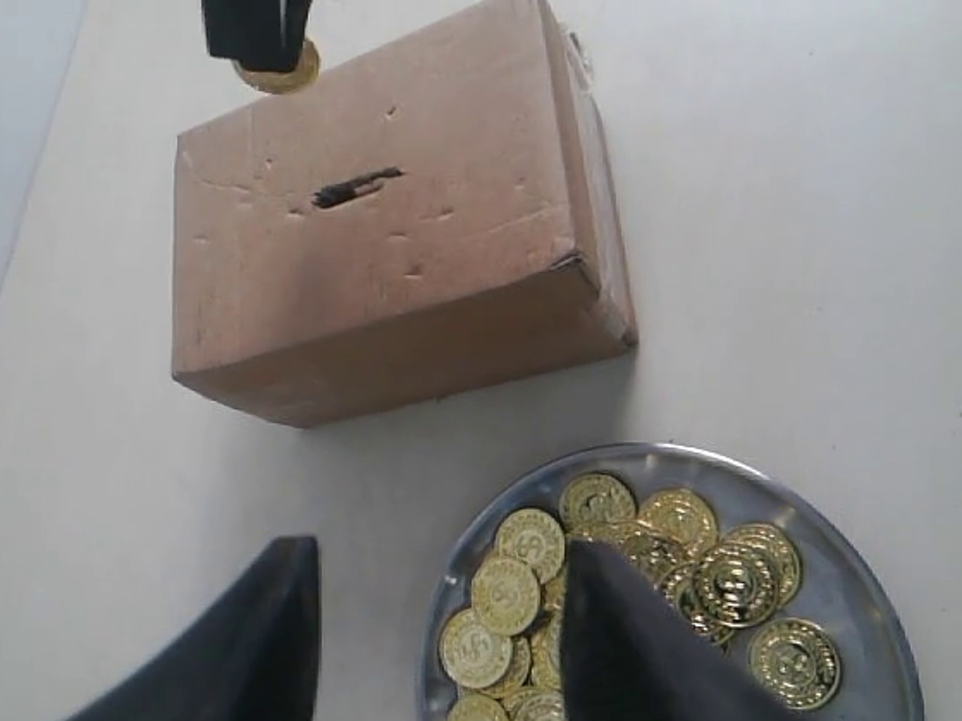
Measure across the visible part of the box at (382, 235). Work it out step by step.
True size ≈ 16.4 cm
Edge pixels: (342, 65), (422, 400)
Size in the image = √((422 - 342)² + (400 - 65)²) = 344 px
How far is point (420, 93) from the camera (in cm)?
36.7
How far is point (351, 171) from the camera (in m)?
0.373
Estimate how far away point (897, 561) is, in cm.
33.1
